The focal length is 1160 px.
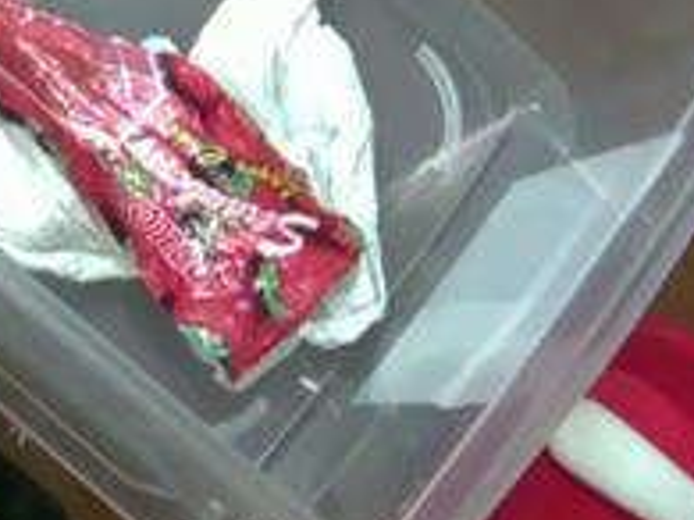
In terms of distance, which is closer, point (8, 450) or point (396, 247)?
point (8, 450)

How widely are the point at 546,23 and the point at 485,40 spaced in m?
0.022

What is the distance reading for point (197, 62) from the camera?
32.2 centimetres

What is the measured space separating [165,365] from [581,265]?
0.109 m

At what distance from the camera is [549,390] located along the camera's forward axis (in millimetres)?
240

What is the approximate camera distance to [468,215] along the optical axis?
1.141 ft

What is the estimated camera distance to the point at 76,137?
0.292 meters

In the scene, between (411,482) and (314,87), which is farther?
(314,87)

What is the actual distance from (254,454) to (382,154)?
0.100 meters

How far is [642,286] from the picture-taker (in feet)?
0.842

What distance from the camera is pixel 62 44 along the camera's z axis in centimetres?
30.0

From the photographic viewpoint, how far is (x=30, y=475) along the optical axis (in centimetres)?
27.9

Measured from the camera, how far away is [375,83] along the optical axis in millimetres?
362

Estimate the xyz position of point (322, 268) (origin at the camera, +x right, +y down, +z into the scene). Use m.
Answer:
(-0.007, 0.002, 0.306)

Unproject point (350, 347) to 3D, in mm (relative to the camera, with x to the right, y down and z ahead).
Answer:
(0, 24, 329)

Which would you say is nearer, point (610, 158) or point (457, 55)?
point (610, 158)

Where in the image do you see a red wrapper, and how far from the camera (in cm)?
(151,165), 29.6 cm

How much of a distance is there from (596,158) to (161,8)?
0.418 ft
